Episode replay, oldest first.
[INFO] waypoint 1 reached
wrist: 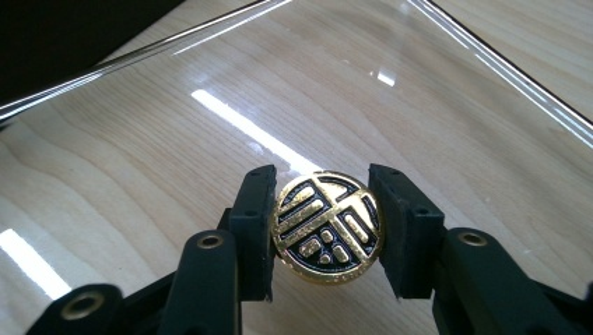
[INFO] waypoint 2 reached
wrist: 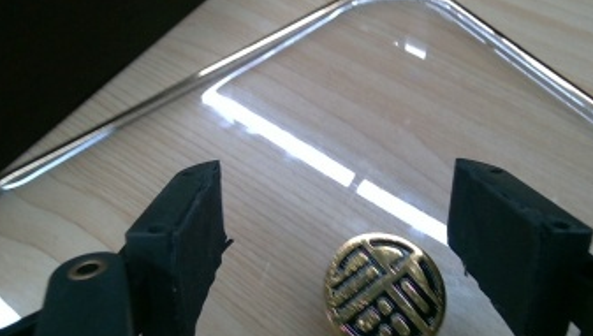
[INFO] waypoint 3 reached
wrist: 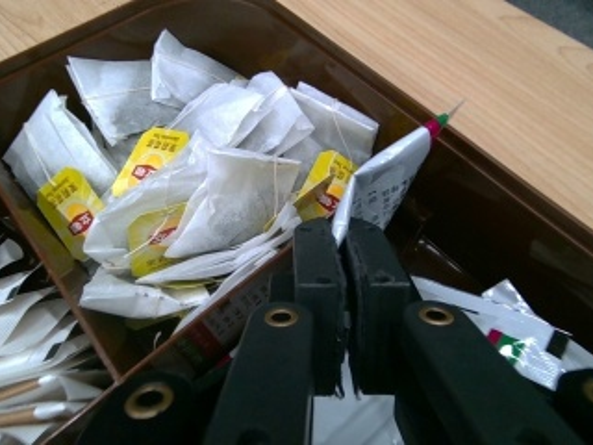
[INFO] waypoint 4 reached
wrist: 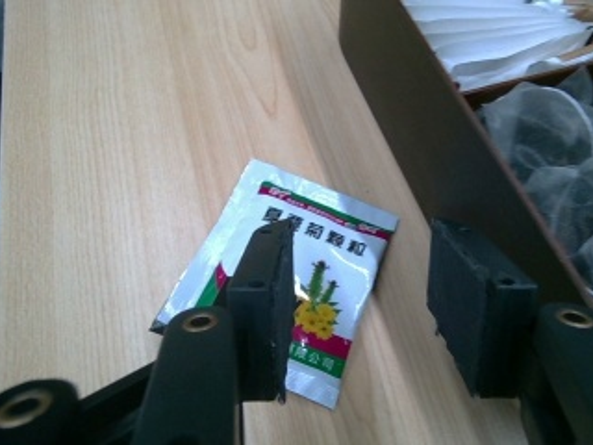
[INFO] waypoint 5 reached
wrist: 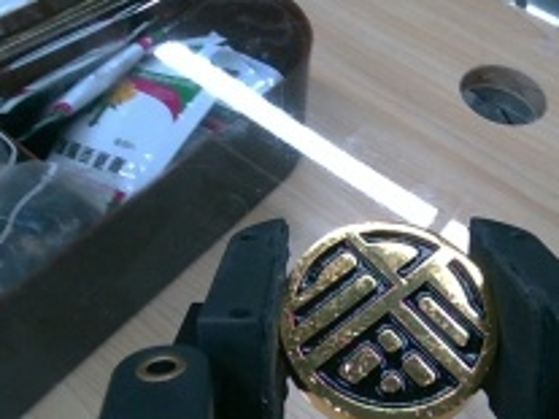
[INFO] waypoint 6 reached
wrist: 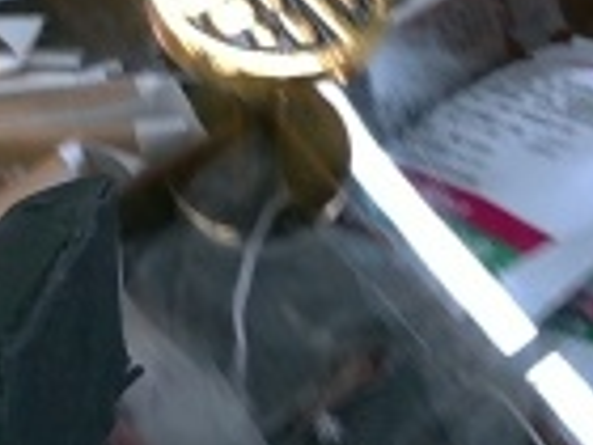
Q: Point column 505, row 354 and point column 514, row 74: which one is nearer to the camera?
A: Looks like point column 505, row 354.
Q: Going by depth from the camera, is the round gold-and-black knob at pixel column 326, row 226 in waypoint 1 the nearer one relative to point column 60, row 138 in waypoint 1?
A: yes
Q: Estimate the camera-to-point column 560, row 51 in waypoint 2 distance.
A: That's 17.8 centimetres.
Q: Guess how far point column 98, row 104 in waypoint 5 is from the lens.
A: Close to 25.6 centimetres.
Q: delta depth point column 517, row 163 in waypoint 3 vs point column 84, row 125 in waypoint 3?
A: I'd say 3.1 centimetres.
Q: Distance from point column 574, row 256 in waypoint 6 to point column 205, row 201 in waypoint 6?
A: approx 5.8 centimetres
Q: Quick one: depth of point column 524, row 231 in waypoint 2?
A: Approximately 7.0 centimetres.
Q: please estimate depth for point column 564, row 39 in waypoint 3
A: The depth is 25.1 centimetres.
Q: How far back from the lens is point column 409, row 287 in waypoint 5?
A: It's 8.8 centimetres away.
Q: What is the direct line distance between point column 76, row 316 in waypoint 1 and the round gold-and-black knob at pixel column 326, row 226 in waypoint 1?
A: About 5.9 centimetres, straight-line.
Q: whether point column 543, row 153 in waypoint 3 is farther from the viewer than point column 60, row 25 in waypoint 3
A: no
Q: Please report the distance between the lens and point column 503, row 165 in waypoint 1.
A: About 15.4 centimetres from the camera.
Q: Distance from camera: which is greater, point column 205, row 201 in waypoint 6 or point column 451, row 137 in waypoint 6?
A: The farther one is point column 451, row 137 in waypoint 6.
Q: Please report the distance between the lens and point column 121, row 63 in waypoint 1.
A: Depth: 17.1 centimetres.
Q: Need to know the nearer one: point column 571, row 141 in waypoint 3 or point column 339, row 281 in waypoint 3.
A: Point column 339, row 281 in waypoint 3 is closer to the camera.
